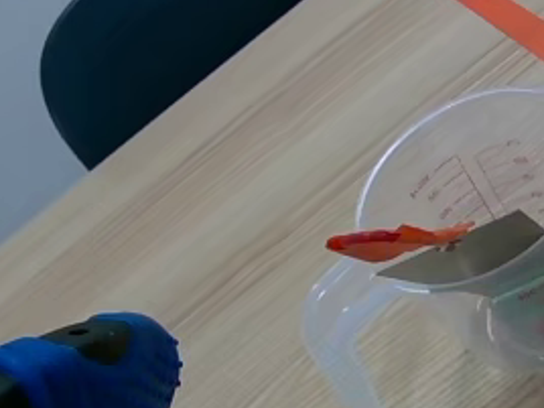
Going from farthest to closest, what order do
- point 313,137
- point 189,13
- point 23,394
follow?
point 189,13
point 313,137
point 23,394

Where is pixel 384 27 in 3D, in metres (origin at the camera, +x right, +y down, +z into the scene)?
(0.076, -0.117, 0.548)

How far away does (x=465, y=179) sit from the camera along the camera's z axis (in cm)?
33.0

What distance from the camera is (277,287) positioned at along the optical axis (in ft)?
1.455

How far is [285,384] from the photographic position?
0.393 m

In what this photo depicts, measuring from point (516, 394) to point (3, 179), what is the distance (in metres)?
0.749

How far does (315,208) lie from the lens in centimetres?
46.9

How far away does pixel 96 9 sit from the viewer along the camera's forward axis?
67.0 centimetres

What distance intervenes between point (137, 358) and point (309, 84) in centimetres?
46.2

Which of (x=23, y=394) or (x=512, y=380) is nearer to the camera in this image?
(x=23, y=394)

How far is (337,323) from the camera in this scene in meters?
0.294

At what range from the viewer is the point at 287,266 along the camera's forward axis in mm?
450

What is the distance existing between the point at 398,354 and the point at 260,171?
0.638 feet

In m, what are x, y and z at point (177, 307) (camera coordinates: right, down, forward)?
(-0.054, 0.062, 0.484)

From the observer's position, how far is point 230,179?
1.766 ft

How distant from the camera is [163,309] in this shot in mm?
491

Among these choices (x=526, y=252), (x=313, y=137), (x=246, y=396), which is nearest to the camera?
(x=526, y=252)

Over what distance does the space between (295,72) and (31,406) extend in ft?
1.634

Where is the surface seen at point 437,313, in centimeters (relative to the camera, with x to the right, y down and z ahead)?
(7.6, 5.0, 36.4)

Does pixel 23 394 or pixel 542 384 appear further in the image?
pixel 542 384

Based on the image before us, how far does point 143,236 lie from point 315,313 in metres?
0.275

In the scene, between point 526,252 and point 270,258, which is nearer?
point 526,252
